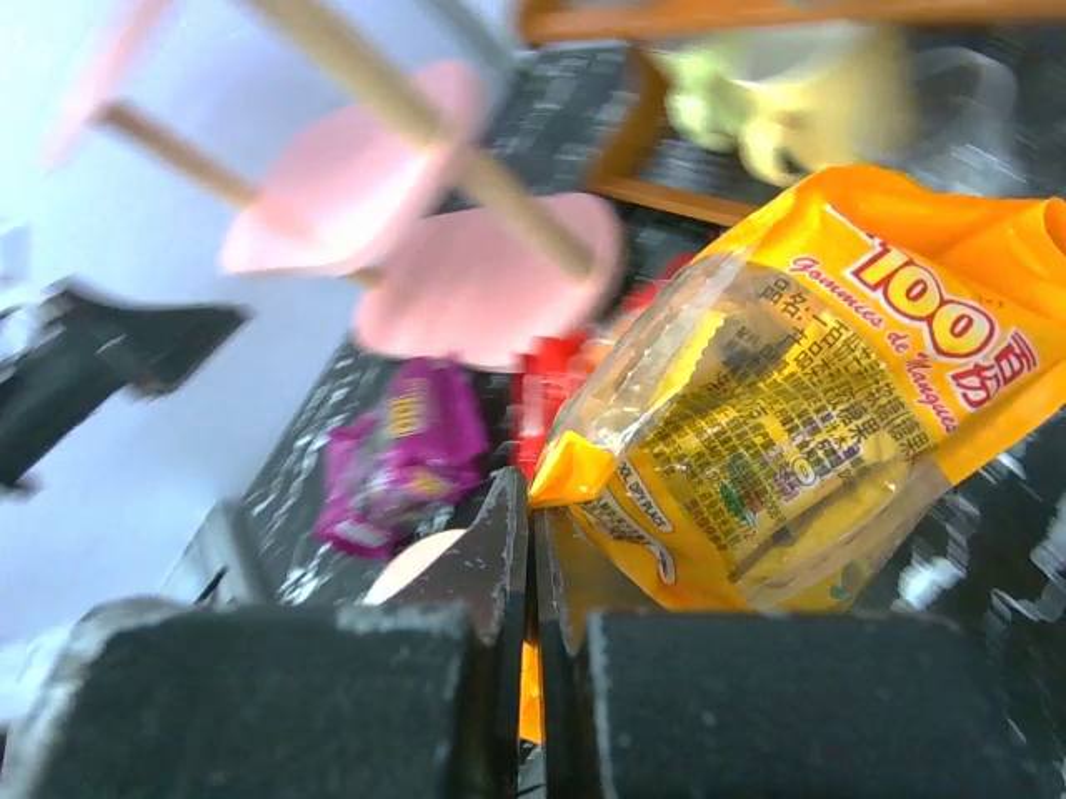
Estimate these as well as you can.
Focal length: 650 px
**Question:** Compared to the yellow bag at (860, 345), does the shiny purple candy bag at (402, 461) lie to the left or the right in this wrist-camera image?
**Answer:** left

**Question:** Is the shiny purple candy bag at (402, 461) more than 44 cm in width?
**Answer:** nope

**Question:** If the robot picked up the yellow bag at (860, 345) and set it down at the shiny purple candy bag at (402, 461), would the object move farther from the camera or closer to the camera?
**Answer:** farther

